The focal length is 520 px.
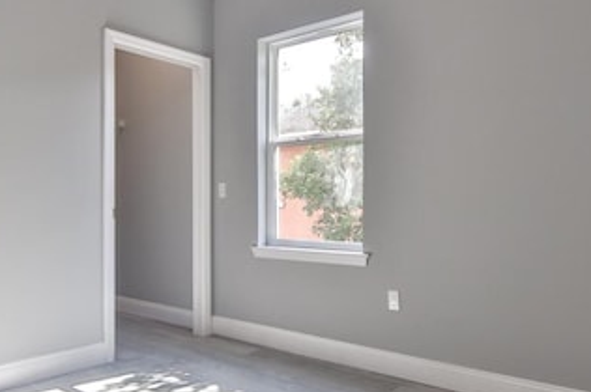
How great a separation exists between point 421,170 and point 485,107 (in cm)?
48

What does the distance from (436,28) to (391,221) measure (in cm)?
112

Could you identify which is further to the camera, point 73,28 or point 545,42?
point 73,28

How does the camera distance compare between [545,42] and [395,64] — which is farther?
[395,64]

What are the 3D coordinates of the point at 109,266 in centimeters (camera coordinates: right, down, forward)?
(-120, 46, 340)

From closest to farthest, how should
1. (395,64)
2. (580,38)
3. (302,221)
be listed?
(580,38) → (395,64) → (302,221)

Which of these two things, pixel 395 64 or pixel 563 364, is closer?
pixel 563 364

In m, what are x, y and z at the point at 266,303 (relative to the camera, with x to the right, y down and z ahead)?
(-0.20, 0.77, 3.71)

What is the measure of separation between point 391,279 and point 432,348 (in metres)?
0.45

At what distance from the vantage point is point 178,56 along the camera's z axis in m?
3.81

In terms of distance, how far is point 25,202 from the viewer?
300 cm

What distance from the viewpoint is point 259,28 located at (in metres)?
3.76

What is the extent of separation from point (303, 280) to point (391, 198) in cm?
87

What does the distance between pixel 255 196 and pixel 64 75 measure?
1.45 metres

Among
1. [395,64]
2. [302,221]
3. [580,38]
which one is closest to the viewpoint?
[580,38]

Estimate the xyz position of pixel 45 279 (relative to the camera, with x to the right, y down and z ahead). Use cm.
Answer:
(-147, 49, 310)

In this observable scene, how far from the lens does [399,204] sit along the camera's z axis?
9.98 ft

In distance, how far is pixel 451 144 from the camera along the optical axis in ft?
9.34

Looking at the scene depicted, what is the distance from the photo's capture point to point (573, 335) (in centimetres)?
245

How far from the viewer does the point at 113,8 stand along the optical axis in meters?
3.42

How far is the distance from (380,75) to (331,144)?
0.57 metres

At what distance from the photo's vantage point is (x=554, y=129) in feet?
8.22

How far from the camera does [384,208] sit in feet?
10.2
